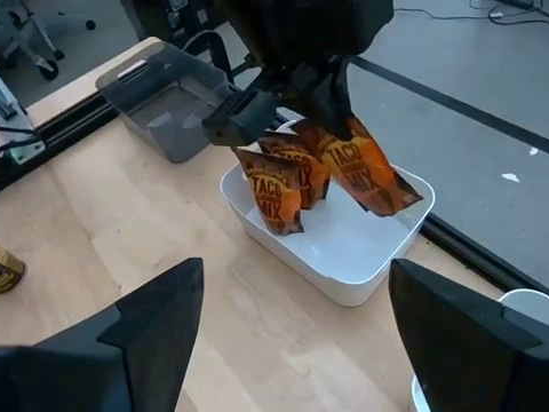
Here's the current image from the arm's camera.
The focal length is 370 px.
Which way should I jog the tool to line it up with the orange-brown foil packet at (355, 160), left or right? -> Right
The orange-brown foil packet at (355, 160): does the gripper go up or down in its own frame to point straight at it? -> Down
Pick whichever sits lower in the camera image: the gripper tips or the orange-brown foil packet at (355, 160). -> The gripper tips
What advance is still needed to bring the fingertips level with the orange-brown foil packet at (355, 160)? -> 0.223 m
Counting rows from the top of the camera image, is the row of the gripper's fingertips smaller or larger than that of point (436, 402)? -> Smaller
